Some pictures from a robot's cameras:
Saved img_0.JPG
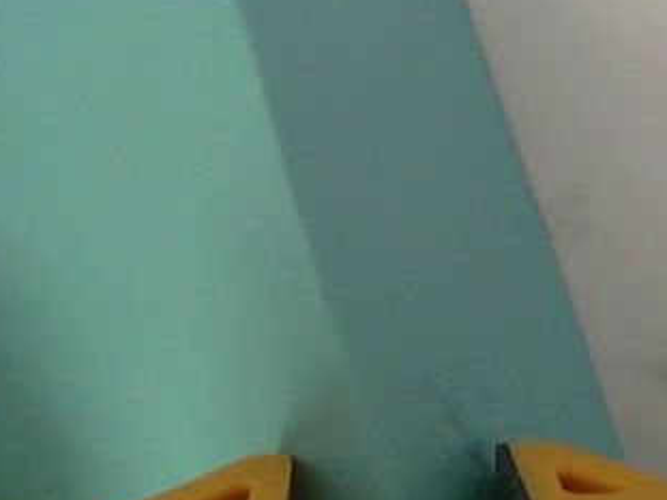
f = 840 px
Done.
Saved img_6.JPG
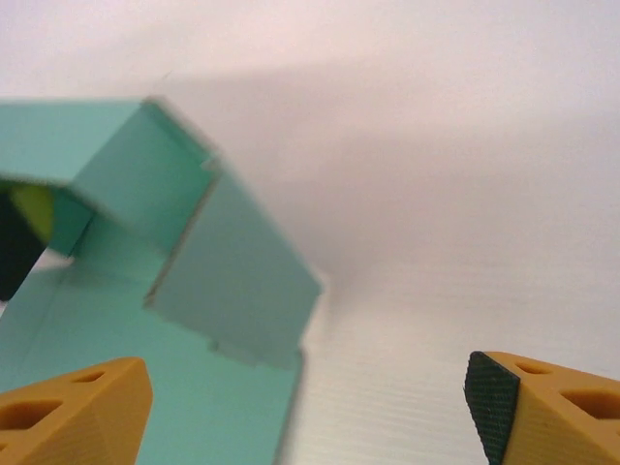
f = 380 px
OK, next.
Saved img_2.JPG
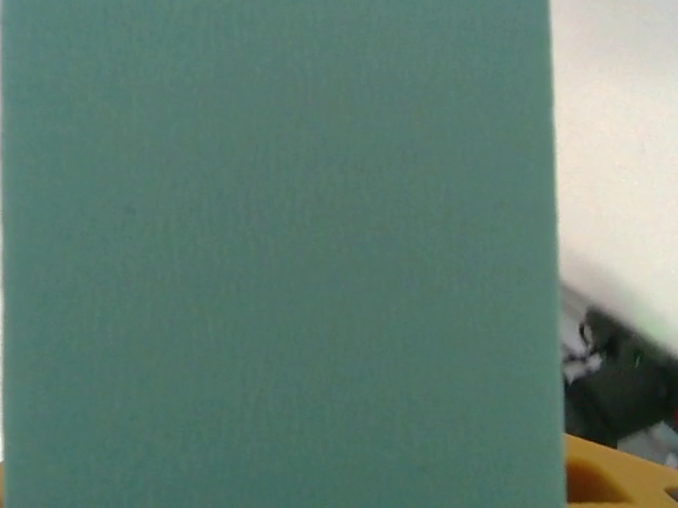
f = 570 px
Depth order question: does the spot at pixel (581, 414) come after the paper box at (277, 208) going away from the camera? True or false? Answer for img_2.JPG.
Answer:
true
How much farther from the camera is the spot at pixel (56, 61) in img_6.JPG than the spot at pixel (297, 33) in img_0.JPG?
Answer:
22.9 cm
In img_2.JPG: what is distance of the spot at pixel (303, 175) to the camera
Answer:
approximately 5.0 cm
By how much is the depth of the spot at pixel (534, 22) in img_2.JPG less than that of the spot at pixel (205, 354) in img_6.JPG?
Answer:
14.6 cm
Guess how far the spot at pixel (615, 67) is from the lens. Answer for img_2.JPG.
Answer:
approximately 36.3 cm
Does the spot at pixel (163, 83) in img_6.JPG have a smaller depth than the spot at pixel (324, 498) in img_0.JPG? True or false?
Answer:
false
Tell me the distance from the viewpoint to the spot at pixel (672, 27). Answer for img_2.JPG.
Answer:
approximately 30.0 cm
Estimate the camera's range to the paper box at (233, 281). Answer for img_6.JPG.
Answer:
approximately 11.9 cm
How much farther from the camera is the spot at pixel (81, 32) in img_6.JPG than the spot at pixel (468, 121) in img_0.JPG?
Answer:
21.4 cm
